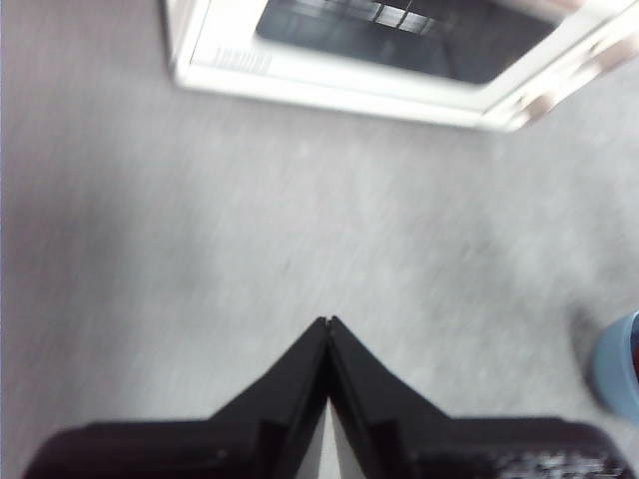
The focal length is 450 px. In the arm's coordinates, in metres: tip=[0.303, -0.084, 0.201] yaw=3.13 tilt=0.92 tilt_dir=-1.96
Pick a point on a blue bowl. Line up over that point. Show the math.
Blue bowl: at (615, 381)
Spot straight below the gripper: (195, 408)
Error right in the image: about 0.379 m
Error up in the image: about 0.040 m
Image right, in the arm's axes = (cos(yaw), sin(yaw)) = (cos(3.13), sin(3.13)) = (-1.000, 0.012)
Image up, in the arm's axes = (-sin(yaw), cos(yaw)) = (-0.012, -1.000)
Move = error right * image right + error up * image up = 0.379 * (-1.000, 0.012) + 0.040 * (-0.012, -1.000) = (-0.379, -0.035) m
Goal = tip + move = (0.303, -0.084) + (-0.379, -0.035) = (-0.076, -0.119) m
Distance to move = sqrt((-0.379)^2 + (-0.035)^2) = 0.381 m
Lined up to begin with (within 0.02 m)? 0.381 >= 0.02, so no
